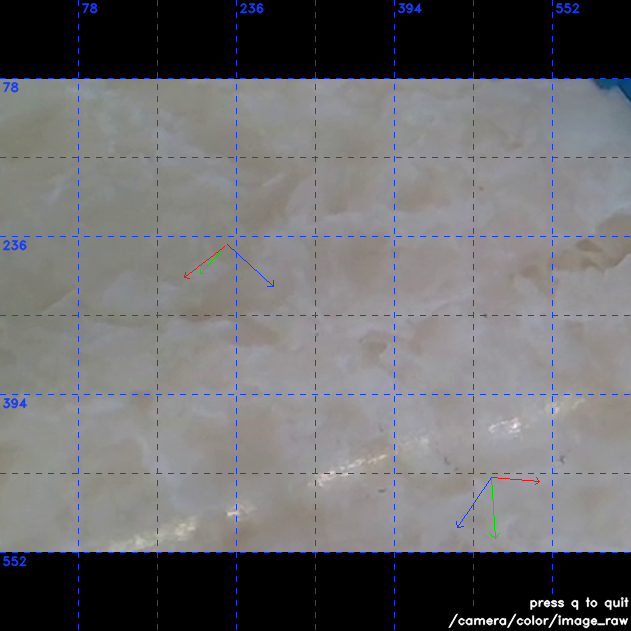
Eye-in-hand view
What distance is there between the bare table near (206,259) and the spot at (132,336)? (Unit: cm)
Around 5.6 centimetres, point to point.
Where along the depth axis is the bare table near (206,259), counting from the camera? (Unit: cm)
Its depth is about 34.7 centimetres.
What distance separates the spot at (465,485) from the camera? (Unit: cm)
Somewhere near 32.4 centimetres.
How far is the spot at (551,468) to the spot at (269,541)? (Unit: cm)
Roughly 14.7 centimetres in a straight line.
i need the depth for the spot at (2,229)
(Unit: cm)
About 34.5 centimetres.
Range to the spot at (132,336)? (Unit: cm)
Its depth is about 33.4 centimetres.
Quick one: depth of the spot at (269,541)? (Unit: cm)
I'd estimate 31.2 centimetres.
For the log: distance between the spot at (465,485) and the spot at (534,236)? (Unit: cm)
Looks like 14.2 centimetres.
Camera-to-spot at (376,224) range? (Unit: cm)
35.7 centimetres, roughly.
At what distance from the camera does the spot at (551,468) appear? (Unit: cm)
Somewhere near 32.8 centimetres.
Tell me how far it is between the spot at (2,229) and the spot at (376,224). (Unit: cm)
The distance is about 20.1 centimetres.
